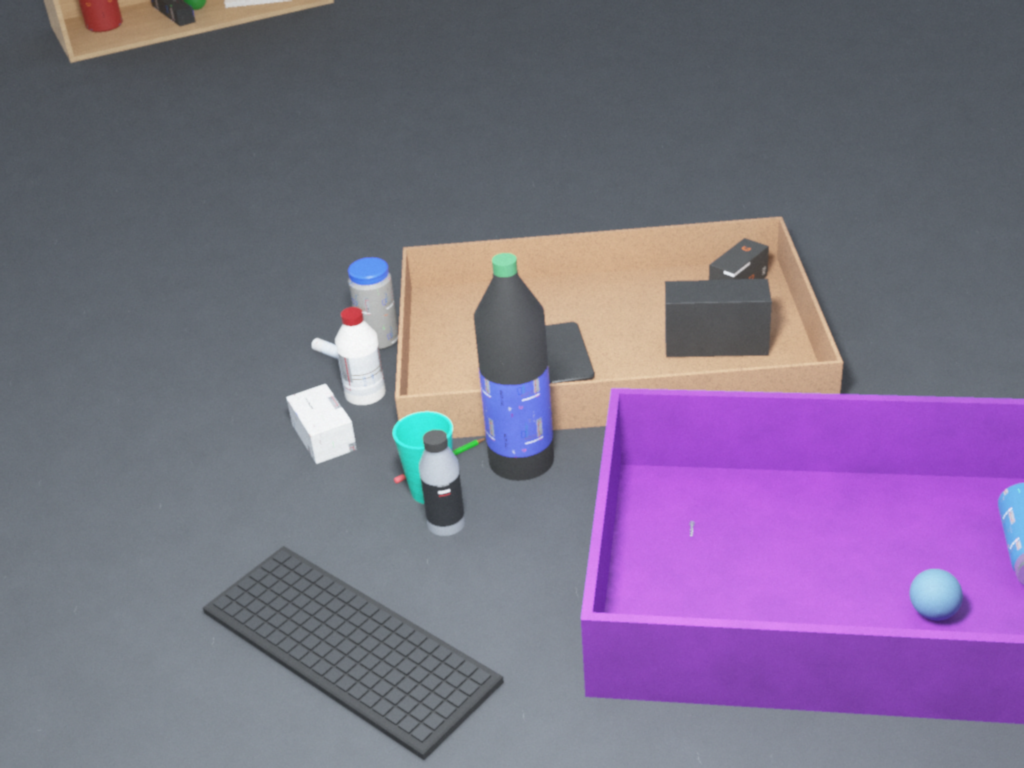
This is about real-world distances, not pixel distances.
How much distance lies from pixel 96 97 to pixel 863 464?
1.927 m

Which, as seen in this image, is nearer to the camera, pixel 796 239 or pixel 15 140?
pixel 796 239

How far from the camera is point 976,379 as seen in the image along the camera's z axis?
183.5 centimetres

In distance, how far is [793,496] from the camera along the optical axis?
1.663 m

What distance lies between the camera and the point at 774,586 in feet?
5.054

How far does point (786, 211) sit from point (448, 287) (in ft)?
1.967

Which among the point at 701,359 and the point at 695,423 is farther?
the point at 701,359

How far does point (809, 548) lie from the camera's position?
1.587 m

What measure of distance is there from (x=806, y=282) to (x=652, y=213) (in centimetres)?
42.1

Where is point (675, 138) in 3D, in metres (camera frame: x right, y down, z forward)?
(0.310, -0.465, 2.501)

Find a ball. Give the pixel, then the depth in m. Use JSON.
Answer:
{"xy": [936, 594], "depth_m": 1.447}

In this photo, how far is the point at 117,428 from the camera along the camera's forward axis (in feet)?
6.184

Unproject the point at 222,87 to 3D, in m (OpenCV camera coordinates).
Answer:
(-0.625, -0.640, 2.851)

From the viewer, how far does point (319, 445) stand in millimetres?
1774

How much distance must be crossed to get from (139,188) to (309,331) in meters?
0.651

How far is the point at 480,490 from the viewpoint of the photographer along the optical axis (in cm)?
172.0

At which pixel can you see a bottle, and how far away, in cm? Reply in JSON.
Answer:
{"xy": [441, 485], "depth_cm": 160.6}

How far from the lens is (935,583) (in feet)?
4.763

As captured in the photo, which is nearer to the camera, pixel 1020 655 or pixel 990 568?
pixel 1020 655
